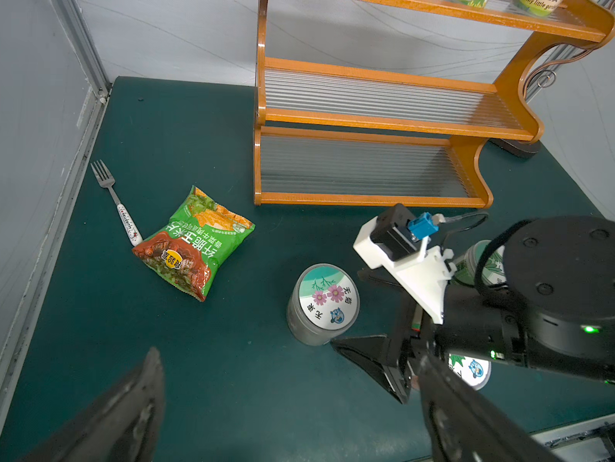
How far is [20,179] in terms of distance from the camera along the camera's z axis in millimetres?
347

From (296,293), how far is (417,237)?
0.170 metres

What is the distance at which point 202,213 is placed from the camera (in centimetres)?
39.4

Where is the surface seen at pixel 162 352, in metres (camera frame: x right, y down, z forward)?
(-0.192, 0.149, 0.333)

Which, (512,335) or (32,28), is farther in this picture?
(32,28)

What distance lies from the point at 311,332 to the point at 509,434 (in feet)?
0.859

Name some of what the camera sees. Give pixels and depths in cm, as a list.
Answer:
- fork [128, 224]: 39.6 cm

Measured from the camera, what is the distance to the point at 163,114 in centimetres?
53.4

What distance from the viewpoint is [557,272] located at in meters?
0.167

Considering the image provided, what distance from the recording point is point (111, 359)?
0.318m

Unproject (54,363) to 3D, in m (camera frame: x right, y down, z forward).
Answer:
(-0.312, 0.152, 0.304)

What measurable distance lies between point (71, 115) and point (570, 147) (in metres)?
1.210

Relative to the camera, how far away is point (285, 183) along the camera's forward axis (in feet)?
1.627

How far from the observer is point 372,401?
1.187 feet

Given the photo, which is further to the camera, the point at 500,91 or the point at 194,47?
the point at 194,47

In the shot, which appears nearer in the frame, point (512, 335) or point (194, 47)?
point (512, 335)

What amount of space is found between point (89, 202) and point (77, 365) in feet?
0.779

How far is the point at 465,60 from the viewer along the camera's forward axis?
2.355ft
